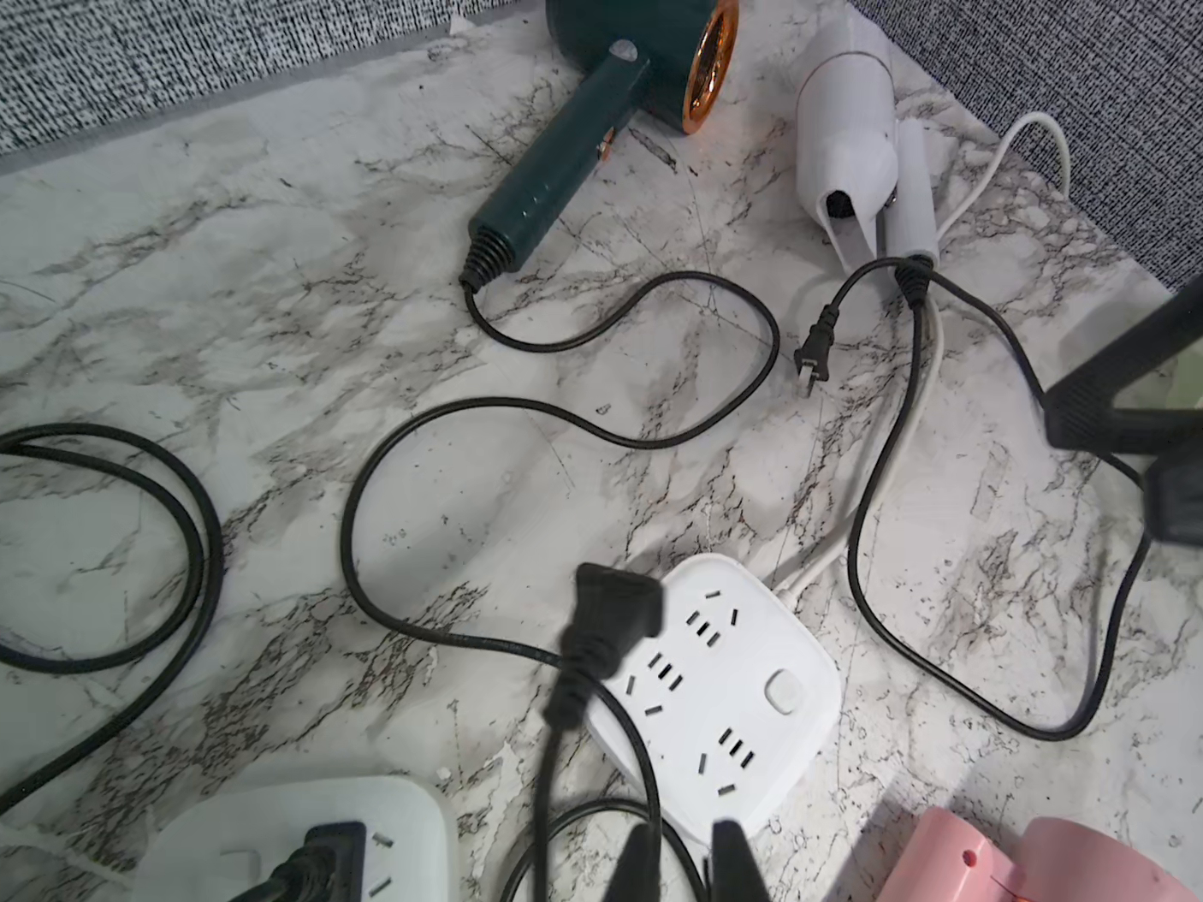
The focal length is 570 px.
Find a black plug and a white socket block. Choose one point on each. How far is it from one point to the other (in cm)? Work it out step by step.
Black plug: at (814, 351), depth ~ 33.6 cm
White socket block: at (729, 690), depth ~ 24.4 cm
Offset across the image ~ 17.1 cm
Depth offset = 33.6 - 24.4 = 9.2 cm
Total distance = sqrt(offset across the image**2 + depth offset**2) = sqrt(17.1**2 + 9.2**2) = 19.4 cm
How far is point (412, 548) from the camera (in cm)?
26.4
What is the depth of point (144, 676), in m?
0.224
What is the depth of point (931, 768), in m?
0.281
